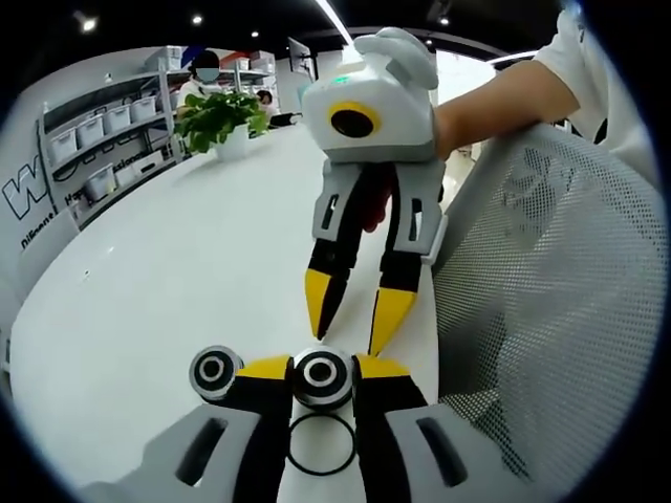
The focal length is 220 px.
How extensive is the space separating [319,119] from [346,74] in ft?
0.103

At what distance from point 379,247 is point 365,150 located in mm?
134

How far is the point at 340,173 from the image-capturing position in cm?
15.8

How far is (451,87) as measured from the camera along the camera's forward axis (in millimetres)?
3595

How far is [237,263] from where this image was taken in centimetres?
24.0

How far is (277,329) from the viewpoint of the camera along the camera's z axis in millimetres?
170

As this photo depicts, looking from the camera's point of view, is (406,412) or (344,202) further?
(344,202)

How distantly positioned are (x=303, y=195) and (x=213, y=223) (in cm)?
16.2

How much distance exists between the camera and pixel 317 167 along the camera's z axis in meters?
0.510

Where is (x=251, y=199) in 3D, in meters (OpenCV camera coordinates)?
(-0.151, -0.104, 0.383)

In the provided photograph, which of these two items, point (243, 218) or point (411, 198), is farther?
point (243, 218)

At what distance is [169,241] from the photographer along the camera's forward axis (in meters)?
0.297

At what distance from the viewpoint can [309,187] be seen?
0.405m

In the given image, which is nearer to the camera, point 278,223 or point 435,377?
point 435,377

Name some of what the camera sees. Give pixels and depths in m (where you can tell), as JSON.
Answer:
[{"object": "metal wheel", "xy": [322, 379], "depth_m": 0.118}, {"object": "grey mesh chair", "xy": [546, 314]}, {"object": "black rubber ring", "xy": [320, 443]}]

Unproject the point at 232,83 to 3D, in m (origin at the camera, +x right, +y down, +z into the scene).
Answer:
(-1.655, -2.845, 2.554)

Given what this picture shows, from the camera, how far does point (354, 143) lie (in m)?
0.124

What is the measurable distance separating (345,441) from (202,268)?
0.235 m
